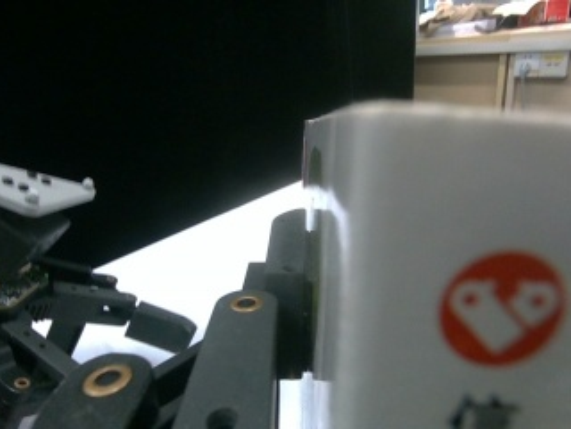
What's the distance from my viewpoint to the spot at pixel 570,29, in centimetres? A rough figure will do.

122 cm

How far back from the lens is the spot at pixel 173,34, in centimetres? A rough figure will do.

108 cm

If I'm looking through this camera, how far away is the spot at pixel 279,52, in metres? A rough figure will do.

1.31 m

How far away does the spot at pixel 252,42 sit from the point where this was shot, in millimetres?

1241 mm

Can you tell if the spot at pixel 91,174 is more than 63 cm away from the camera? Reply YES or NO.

YES

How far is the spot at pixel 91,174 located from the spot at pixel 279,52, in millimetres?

716 mm

